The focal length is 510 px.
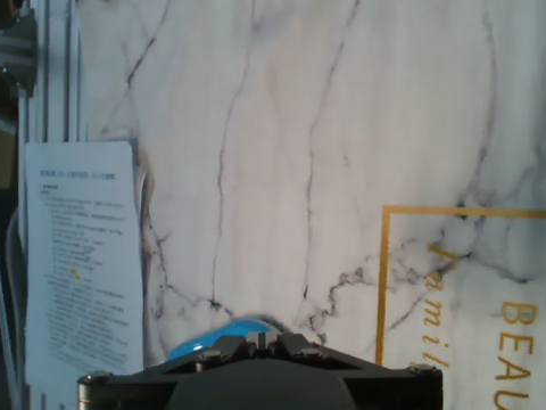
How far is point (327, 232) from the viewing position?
370 mm

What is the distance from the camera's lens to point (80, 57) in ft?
1.721

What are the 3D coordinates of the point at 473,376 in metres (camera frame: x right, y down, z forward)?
(0.122, 0.104, 0.315)

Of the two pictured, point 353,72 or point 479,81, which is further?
point 353,72

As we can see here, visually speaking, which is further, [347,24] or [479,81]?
[347,24]

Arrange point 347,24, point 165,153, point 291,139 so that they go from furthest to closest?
point 165,153 > point 291,139 > point 347,24

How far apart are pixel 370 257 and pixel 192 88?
0.209m

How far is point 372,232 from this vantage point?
349 millimetres

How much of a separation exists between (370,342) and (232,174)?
16.7cm

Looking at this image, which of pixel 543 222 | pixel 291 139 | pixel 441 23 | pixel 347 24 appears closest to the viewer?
pixel 543 222

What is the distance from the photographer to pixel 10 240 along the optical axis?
630 millimetres

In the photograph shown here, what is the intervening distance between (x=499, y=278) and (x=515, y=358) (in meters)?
0.046

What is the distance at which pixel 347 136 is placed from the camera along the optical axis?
35.5 cm

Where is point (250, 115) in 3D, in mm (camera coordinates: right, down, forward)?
(-17, -70, 402)

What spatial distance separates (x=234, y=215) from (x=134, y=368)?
0.201m

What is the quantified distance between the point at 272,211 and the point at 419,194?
117 mm

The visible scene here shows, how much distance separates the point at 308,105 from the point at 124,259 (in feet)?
0.817

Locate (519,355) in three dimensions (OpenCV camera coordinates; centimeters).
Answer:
(14.2, 8.7, 29.9)

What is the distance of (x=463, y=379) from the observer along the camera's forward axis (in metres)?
0.319

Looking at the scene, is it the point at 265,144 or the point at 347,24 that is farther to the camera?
the point at 265,144

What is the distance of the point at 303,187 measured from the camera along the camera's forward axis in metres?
0.379

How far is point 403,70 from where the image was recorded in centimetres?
32.9

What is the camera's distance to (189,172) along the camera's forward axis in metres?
0.446
